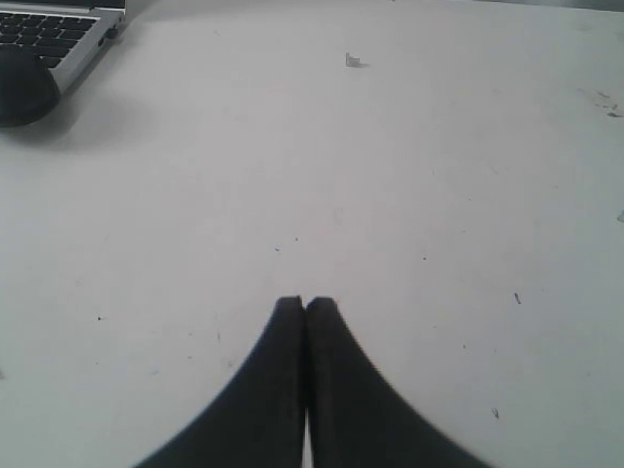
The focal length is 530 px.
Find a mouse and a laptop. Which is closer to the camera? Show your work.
Mouse: at (3, 85), depth ~ 36.6 cm
Laptop: at (31, 24), depth ~ 49.4 cm
Depths: 36.6 < 49.4
Closer to the camera: mouse
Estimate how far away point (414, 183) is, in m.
0.373
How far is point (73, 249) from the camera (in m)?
0.307
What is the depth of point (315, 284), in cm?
29.6
